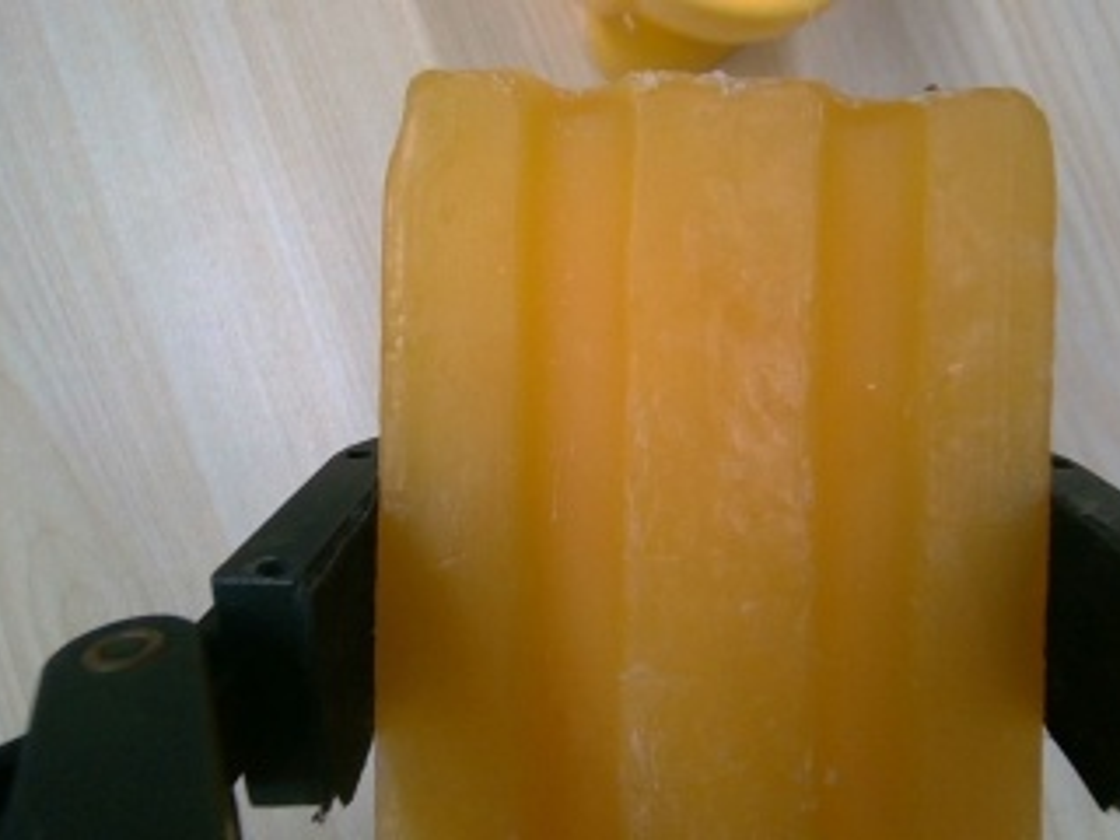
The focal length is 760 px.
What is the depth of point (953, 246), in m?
0.07
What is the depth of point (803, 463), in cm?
7.5
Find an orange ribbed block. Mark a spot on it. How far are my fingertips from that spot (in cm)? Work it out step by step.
Where the fingertips would meet: pixel (678, 478), depth ≈ 11.2 cm
Orange ribbed block: pixel (719, 271), depth ≈ 7.4 cm
Forward = object depth − fingertip depth = 7.4 − 11.2 = -3.8 cm
Right of the fingertips ≈ 0.1 cm
Down from the fingertips ≈ -2.3 cm
Distance = √(forward² + right² + down²) = √((-3.8)² + 0.1² + (-2.3)²) = 4.4 cm
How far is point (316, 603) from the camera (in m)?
0.07
